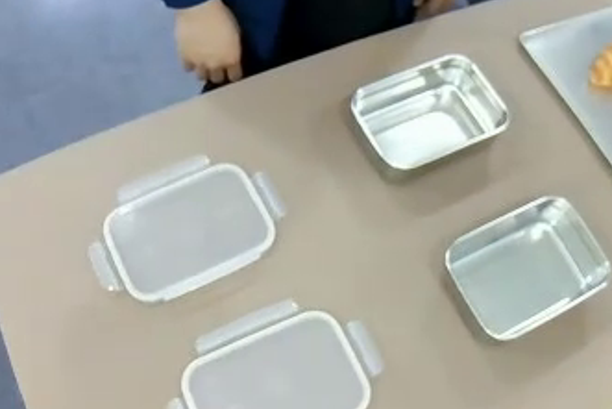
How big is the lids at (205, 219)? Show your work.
Physical size ≈ 19.9 cm
Endpoints: (109, 260), (264, 194)
Size in the image = √((264 - 109)² + (260 - 194)²) = 168 px
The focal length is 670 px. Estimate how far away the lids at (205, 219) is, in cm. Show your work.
Depth = focal length · physical size / size in the image = 670 · 19.9 / 168 = 79.4 cm
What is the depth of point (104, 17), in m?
2.052
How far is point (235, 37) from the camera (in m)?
0.851
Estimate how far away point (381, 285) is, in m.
0.767
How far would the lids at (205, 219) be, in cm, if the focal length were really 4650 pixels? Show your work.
Depth = focal length · physical size / size in the image = 4650 · 19.9 / 168 = 550.8 cm
